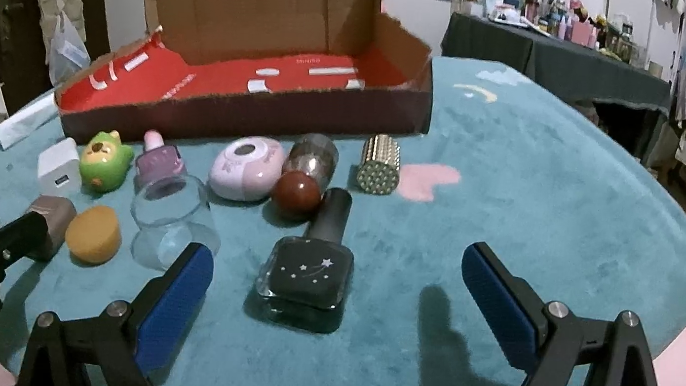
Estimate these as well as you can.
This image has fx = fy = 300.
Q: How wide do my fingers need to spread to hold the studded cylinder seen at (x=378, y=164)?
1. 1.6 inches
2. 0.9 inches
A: 2
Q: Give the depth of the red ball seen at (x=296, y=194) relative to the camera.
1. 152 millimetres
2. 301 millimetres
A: 1
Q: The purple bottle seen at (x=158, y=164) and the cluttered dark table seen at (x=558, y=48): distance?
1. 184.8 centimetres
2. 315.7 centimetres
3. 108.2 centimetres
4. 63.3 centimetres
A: 3
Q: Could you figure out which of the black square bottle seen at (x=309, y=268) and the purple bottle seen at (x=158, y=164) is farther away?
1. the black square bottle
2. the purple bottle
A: 2
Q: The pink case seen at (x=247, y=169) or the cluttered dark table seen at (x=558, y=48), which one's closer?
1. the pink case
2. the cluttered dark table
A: 1
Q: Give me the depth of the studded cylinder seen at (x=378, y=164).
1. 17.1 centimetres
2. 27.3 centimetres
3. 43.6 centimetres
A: 1
